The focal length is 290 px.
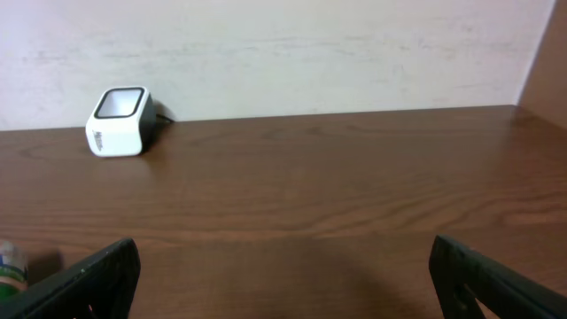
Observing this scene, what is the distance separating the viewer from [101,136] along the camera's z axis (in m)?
0.458

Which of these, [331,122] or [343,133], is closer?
[343,133]

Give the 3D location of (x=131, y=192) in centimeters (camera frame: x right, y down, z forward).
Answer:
(-20.7, 4.8, 39.6)

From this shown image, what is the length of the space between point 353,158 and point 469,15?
0.354 metres

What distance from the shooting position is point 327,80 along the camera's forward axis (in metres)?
0.561

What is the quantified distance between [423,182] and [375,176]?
0.063 metres

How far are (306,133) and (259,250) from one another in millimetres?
274

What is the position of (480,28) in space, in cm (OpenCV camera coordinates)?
(37.2, -24.1, 52.9)

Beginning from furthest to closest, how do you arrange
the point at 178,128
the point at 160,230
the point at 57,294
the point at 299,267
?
the point at 178,128, the point at 160,230, the point at 299,267, the point at 57,294

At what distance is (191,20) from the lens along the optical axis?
0.496 meters

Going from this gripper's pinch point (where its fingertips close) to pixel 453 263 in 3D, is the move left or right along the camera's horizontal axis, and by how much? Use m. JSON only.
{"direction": "right", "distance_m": 0.050}

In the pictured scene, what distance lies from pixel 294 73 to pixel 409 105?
0.252 m

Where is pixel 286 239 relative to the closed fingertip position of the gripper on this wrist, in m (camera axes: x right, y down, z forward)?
(0.006, 0.053, 0.217)

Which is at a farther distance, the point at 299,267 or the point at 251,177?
the point at 251,177

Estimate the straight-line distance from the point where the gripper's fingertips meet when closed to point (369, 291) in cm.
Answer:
19.9

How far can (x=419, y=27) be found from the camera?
523 mm

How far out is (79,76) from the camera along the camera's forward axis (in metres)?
0.535

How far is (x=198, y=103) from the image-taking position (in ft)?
1.879

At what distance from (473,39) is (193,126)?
0.563 metres

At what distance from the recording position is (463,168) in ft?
1.347

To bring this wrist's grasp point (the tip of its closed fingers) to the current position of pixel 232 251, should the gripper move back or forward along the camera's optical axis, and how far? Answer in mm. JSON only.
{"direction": "forward", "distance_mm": 207}

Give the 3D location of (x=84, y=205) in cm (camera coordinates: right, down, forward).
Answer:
(-26.0, 6.2, 37.7)

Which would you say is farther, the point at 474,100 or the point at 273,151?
the point at 474,100

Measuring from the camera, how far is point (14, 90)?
1.779 ft

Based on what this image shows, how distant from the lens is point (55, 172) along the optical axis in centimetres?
44.6

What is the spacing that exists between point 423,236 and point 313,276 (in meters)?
0.130

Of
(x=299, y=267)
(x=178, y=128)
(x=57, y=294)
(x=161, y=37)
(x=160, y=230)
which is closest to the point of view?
(x=57, y=294)
